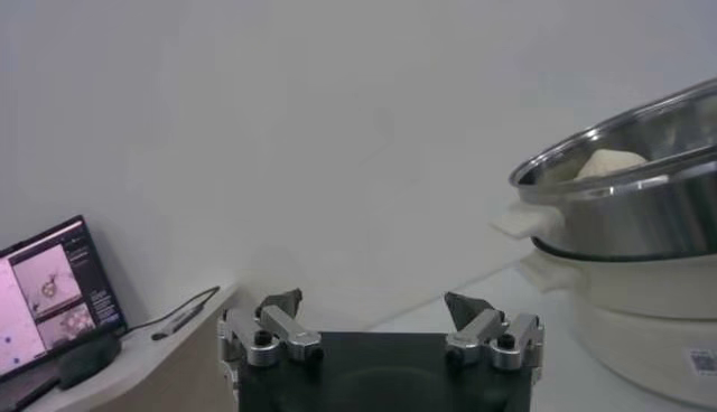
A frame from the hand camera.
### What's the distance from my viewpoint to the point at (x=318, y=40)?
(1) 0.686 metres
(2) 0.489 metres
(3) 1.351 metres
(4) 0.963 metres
(1) 0.686 metres

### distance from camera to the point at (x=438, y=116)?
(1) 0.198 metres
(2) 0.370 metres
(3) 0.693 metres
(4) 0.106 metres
(3) 0.693 metres

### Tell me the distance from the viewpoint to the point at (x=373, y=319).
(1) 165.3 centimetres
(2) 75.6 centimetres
(2) 75.6 centimetres

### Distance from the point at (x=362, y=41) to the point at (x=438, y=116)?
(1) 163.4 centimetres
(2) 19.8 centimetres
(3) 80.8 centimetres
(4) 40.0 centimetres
(2) 19.8 centimetres

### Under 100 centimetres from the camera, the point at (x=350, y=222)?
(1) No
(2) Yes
(2) Yes

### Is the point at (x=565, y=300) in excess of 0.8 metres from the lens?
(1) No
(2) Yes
(1) No

